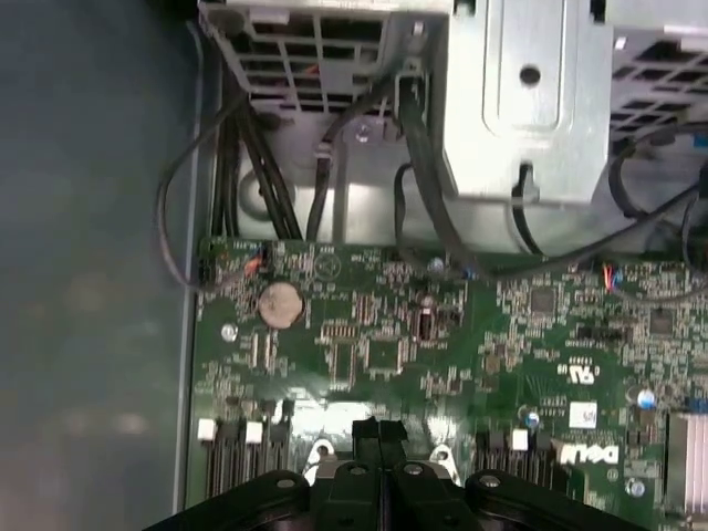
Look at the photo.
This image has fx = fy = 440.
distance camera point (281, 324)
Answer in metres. ~0.200 m
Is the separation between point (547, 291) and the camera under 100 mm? no
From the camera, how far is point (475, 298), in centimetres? ~20.8 cm
